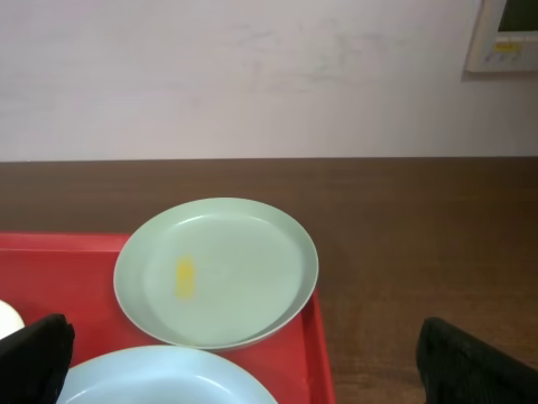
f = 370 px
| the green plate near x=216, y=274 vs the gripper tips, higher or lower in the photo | higher |
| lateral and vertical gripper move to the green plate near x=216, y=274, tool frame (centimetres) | left by 2.6; down by 13.8 |
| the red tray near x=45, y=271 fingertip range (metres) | 0.346 |
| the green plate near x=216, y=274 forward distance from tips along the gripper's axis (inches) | 8.5 |
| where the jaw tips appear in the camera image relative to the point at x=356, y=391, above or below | above |
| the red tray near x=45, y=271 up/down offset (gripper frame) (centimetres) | down by 14.9 |
